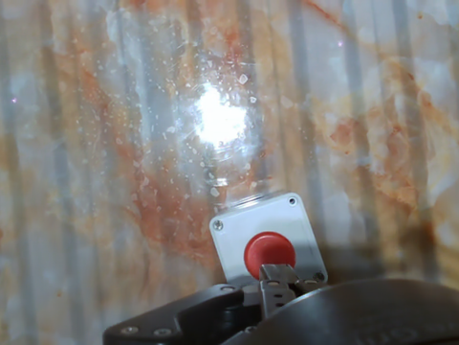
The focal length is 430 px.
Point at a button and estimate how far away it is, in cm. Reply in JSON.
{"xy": [269, 249], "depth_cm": 29.4}
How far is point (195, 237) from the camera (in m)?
0.394
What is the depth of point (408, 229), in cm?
38.0
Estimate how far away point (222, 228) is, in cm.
32.3
